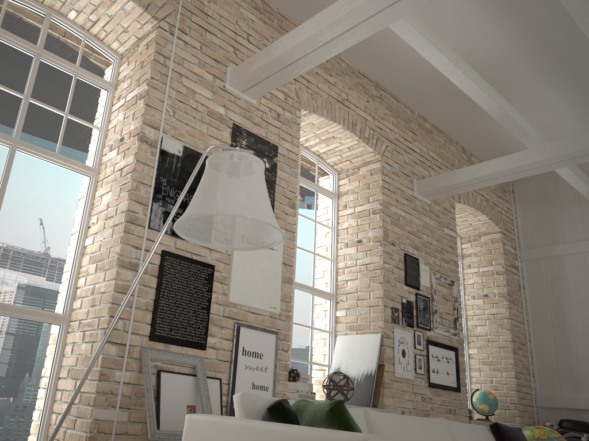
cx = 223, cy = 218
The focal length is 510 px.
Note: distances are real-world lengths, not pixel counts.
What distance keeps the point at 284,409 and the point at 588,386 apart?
7.08m

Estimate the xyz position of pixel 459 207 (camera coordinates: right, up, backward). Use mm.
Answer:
(3465, 160, -7528)

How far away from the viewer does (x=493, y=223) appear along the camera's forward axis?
7953mm

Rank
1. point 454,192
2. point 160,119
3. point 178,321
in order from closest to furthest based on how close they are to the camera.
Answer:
point 178,321
point 160,119
point 454,192

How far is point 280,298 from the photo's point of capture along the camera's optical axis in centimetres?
461

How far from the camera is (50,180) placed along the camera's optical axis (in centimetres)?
418

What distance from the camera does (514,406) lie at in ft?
23.6

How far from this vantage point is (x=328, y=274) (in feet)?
20.3

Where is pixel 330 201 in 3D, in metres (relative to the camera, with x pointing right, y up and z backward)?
(1.36, 0.20, -6.53)

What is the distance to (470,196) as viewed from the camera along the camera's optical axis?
7589mm

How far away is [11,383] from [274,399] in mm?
2072

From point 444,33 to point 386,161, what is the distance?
5.09 ft

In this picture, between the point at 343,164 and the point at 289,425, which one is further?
the point at 343,164

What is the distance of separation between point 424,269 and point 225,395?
3.43 meters

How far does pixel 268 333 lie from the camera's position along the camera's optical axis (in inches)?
174

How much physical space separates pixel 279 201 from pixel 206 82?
129 cm

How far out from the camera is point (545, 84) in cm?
626

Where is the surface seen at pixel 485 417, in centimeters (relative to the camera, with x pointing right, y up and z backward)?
(379, -290, -744)

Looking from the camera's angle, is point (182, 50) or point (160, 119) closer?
point (160, 119)

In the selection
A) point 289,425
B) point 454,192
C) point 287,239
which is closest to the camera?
point 289,425

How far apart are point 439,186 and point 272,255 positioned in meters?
2.88

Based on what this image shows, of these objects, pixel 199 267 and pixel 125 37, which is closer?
pixel 199 267

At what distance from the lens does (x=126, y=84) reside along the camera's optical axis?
4536 millimetres
